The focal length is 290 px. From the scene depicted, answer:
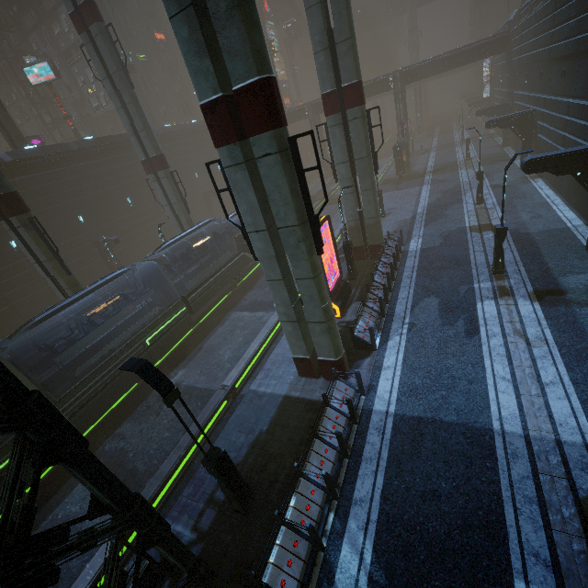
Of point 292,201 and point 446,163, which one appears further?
point 446,163

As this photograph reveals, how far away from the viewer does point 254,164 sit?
864 centimetres

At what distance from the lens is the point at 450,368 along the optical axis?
1086 centimetres

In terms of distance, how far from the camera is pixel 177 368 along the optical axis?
17484 millimetres

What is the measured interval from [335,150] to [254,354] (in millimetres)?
12554

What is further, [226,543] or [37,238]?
[37,238]

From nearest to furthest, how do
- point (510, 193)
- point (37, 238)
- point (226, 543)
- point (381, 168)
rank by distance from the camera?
point (226, 543) → point (37, 238) → point (510, 193) → point (381, 168)

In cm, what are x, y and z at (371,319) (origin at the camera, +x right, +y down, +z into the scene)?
(368, 120, 1394)

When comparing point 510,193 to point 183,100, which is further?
point 183,100

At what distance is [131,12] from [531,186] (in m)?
61.4

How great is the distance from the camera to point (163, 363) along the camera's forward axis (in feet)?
60.0

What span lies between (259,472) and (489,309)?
454 inches

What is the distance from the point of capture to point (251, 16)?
6496 mm

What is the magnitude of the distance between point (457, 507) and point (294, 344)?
22.2ft

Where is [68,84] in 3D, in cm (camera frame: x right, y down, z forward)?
(-3481, -3240, 4538)

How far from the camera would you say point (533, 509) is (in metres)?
6.89

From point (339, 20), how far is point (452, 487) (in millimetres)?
19311

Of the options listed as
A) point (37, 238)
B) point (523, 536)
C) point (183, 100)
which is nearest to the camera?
point (523, 536)

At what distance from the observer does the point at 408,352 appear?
39.8 ft

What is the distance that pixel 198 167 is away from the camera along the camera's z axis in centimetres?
4369

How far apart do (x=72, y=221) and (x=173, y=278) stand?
59.8 feet

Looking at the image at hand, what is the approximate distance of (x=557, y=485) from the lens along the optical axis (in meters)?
7.12

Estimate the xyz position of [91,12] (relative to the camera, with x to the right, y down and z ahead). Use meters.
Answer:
(-12.68, -17.63, 18.41)
